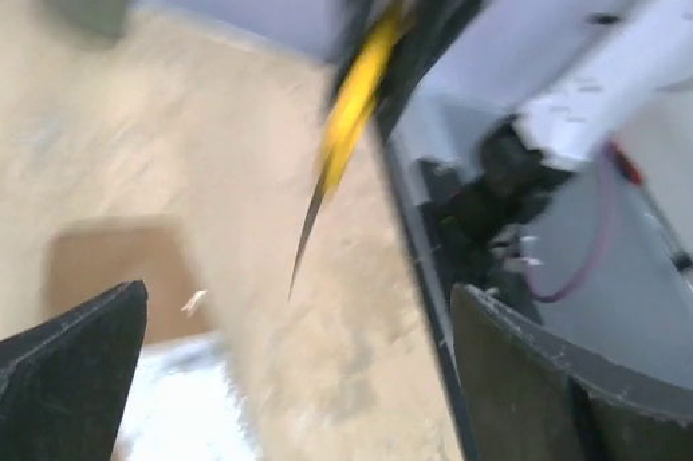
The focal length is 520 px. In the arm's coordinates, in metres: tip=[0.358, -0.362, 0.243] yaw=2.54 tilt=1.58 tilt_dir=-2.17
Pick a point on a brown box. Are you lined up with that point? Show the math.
Brown box: at (94, 257)
Going straight down, the gripper lands at: (175, 451)
Gap right in the picture ≈ -0.063 m
Gap up in the picture ≈ 0.095 m
Picture right, in the arm's axes = (cos(yaw), sin(yaw)) = (cos(2.54), sin(2.54)) = (-0.824, 0.566)
Picture up, in the arm's axes = (-sin(yaw), cos(yaw)) = (-0.566, -0.824)
Move = gap right × picture right + gap up × picture up = -0.063 × (-0.824, 0.566) + 0.095 × (-0.566, -0.824) = (-0.002, -0.114) m
New position = tip + move = (0.358, -0.362) + (-0.002, -0.114) = (0.356, -0.476) m
Distance to move = √((-0.002)² + (-0.114)²) = 0.114 m
Lined up (within 0.02 m)? 0.114 ≥ 0.02, so no
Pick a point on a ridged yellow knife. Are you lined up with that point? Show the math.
Ridged yellow knife: at (350, 114)
Going straight down, the gripper lands at: (175, 451)
Gap right in the picture ≈ 0.003 m
Gap up in the picture ≈ 0.046 m
Picture right, in the arm's axes = (cos(yaw), sin(yaw)) = (cos(2.54), sin(2.54)) = (-0.824, 0.566)
Picture up, in the arm's axes = (-sin(yaw), cos(yaw)) = (-0.566, -0.824)
Move = gap right × picture right + gap up × picture up = 0.003 × (-0.824, 0.566) + 0.046 × (-0.566, -0.824) = (-0.029, -0.036) m
New position = tip + move = (0.358, -0.362) + (-0.029, -0.036) = (0.329, -0.398) m
Distance to move = √((-0.029)² + (-0.036)²) = 0.046 m
Lined up (within 0.02 m)? 0.046 ≥ 0.02, so no
